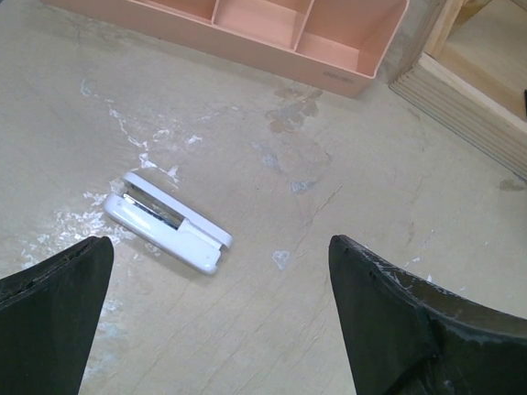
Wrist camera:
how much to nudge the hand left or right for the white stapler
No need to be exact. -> 6 cm left
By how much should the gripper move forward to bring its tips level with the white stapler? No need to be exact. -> 11 cm
